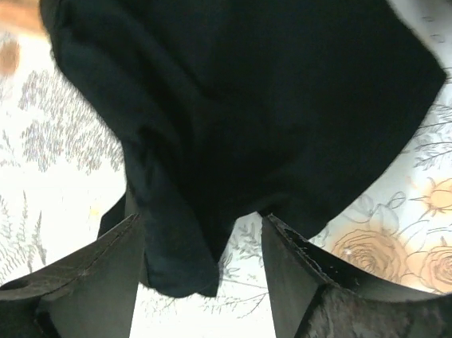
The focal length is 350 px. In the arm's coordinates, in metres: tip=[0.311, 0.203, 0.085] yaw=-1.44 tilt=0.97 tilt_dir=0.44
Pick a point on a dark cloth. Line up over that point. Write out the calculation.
Dark cloth: at (261, 87)
Going straight down, the gripper lands at: (246, 212)
Gap right in the image ≈ 0.012 m
Gap up in the image ≈ 0.071 m
Image right, in the arm's axes = (cos(yaw), sin(yaw)) = (cos(-1.44), sin(-1.44)) = (0.130, -0.991)
Image up, in the arm's axes = (-sin(yaw), cos(yaw)) = (0.991, 0.130)
Move = gap right × image right + gap up × image up = 0.012 × (0.130, -0.991) + 0.071 × (0.991, 0.130) = (0.072, -0.003) m
Target = tip + move = (0.311, 0.203) + (0.072, -0.003) = (0.383, 0.200) m
Length of the move = √(0.072² + (-0.003)²) = 0.072 m
Lined up already (within 0.02 m)? 0.072 ≥ 0.02, so no
